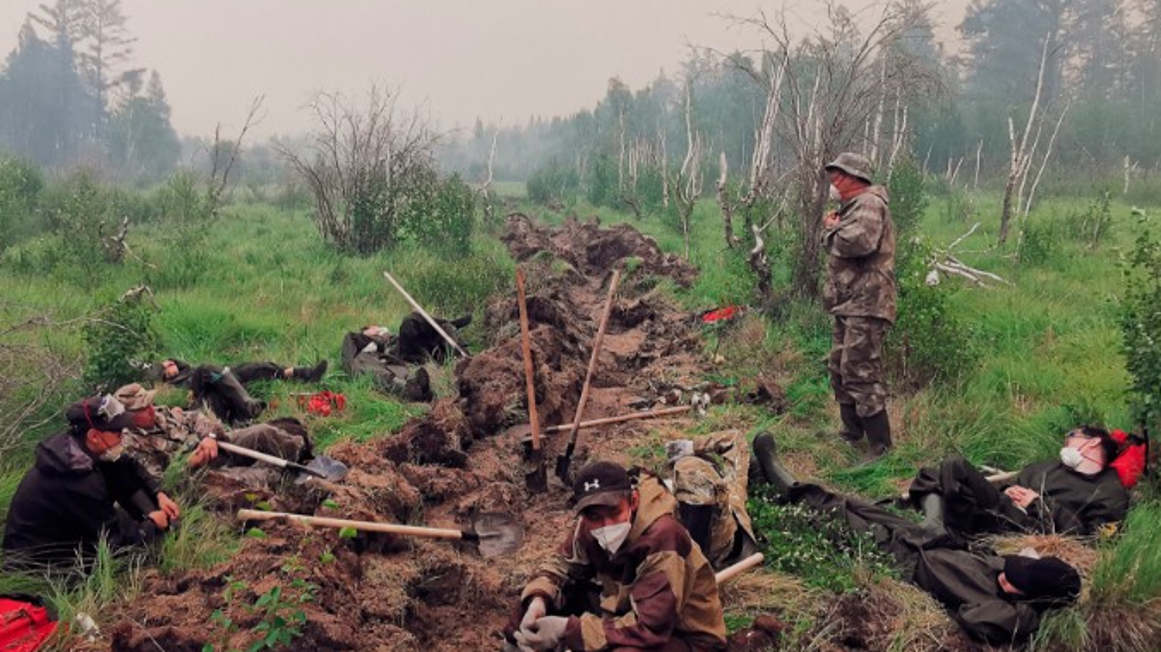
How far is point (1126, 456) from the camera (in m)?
4.54
